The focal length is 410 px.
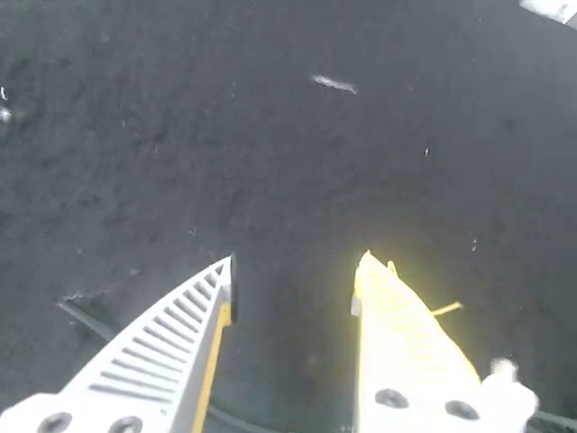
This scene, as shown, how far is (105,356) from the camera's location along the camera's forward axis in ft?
0.270

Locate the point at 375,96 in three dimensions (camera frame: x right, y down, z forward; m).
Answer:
(0.070, -0.082, 0.297)

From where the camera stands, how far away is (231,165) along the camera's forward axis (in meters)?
0.243

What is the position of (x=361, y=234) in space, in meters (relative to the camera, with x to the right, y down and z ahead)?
(0.048, 0.015, 0.237)

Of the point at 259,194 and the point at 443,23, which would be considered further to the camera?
the point at 443,23

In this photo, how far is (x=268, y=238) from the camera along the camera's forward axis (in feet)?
0.735

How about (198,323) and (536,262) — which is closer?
(198,323)

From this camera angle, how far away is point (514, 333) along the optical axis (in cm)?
22.5

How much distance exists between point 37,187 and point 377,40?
0.870 feet

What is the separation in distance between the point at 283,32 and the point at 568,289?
258 mm

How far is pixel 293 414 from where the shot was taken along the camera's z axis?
184 millimetres

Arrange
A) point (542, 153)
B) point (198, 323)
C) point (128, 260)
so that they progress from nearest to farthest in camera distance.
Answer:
point (198, 323), point (128, 260), point (542, 153)

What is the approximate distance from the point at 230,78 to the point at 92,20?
0.102 meters

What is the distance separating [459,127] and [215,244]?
0.199 m

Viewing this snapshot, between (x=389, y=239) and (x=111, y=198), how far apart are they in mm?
156

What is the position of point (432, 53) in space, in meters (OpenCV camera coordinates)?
(0.125, -0.126, 0.334)

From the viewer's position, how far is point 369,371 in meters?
0.078

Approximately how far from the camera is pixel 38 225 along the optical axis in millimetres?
203

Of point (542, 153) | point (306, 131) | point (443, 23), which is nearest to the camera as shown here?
point (306, 131)

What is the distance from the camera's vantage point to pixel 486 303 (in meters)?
0.231

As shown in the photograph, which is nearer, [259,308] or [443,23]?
[259,308]

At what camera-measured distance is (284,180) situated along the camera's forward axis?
24.5 centimetres

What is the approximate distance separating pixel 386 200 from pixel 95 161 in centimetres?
17.1
